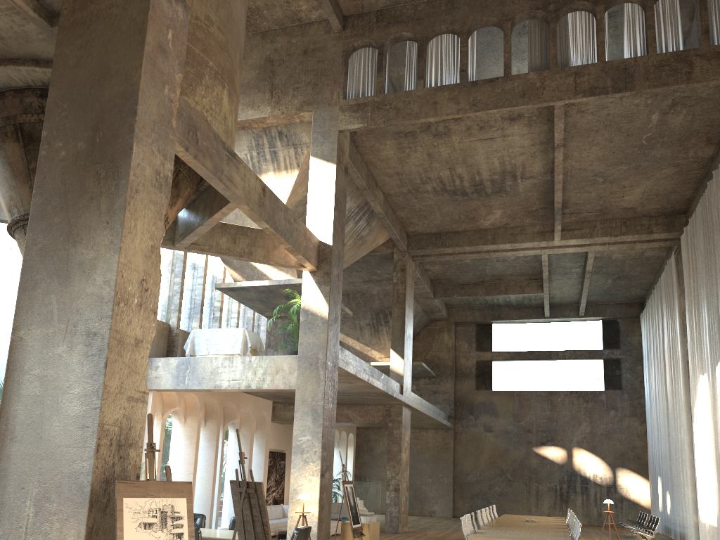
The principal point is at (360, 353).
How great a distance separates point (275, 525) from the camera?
52.3ft

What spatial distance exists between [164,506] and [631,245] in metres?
17.3

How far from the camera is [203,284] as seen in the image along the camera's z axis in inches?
639

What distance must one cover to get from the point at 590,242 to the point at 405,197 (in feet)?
19.3

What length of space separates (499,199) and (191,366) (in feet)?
31.6

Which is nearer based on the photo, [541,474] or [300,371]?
[300,371]

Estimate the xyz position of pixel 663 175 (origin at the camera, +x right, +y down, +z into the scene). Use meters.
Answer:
(7.63, -4.48, 15.53)

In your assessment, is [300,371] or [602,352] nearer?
[300,371]

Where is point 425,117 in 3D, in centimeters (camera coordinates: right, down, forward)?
(133, -478, 1252)

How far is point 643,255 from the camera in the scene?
68.8 feet

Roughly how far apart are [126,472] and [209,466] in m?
11.1

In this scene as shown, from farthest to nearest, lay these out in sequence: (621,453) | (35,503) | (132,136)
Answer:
(621,453), (132,136), (35,503)

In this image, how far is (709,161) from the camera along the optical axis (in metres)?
14.8

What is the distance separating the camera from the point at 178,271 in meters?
15.3

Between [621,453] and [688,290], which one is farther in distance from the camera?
[621,453]

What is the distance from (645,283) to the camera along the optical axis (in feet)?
78.0

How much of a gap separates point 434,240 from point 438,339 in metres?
9.34

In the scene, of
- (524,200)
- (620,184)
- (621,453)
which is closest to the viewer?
(620,184)

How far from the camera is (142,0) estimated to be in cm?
599

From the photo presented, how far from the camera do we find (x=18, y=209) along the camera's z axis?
8.43 metres

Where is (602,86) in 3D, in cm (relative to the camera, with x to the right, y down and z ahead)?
(453, -499, 1156)

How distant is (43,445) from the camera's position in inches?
208

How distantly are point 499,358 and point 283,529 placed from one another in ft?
50.8
